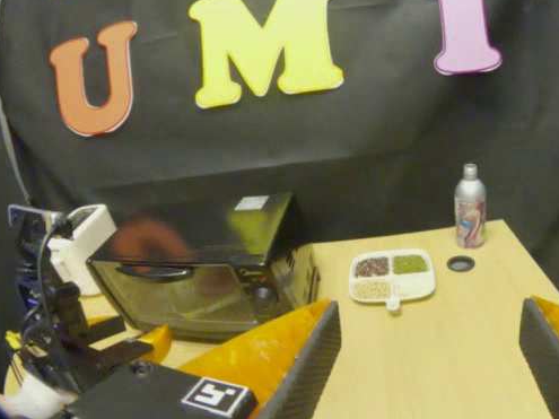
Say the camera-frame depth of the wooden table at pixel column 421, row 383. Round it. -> 16 inches.
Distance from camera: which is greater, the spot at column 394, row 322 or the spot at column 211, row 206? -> The spot at column 211, row 206.
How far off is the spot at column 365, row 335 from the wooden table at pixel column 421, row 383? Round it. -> 5 inches.
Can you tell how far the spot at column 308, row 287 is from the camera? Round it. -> 25 inches.
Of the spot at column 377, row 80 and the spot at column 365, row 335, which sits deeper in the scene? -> The spot at column 377, row 80.
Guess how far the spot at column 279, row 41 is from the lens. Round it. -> 29 inches.
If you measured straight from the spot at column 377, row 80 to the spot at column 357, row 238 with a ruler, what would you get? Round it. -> 18 inches.
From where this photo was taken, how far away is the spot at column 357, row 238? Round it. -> 36 inches.
